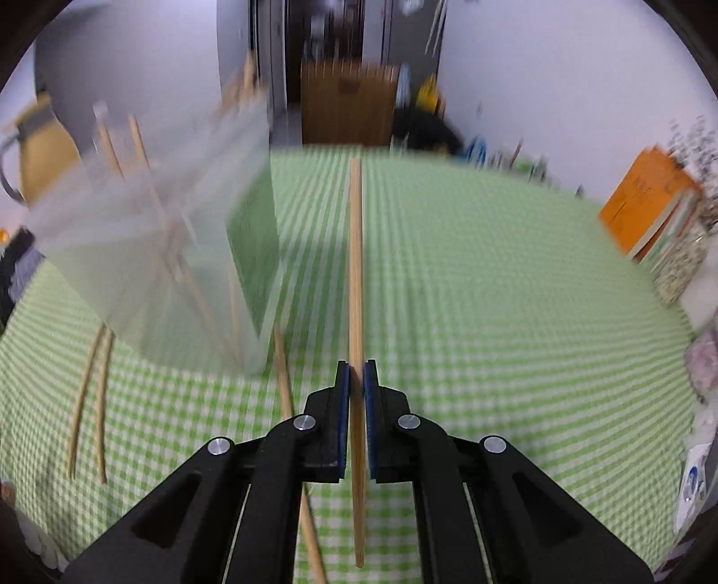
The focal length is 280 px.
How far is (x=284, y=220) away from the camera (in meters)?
0.325

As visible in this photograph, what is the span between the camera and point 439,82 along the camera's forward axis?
75.64 inches

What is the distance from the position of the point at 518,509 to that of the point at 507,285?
268mm

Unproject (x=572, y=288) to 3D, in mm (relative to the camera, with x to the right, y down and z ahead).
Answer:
(276, -12, 275)

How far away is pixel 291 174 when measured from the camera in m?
0.413

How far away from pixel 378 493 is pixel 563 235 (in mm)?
451

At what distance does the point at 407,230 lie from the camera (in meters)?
0.322

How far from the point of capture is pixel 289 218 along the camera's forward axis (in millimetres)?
328

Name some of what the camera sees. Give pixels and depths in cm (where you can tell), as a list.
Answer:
- wooden chopstick (355, 269): 13.6 cm
- clear plastic container (157, 234)
- green checked tablecloth (493, 292): 26.2 cm

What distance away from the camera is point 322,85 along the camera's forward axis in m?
0.853

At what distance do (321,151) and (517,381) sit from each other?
50.0cm

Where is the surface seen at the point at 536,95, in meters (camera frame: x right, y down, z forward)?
(0.773, -0.871, 0.759)

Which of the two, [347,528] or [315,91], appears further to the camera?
[315,91]

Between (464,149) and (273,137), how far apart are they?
2.169 metres

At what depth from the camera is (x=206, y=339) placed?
0.524ft

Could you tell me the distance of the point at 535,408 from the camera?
0.181m

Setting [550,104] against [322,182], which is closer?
[322,182]
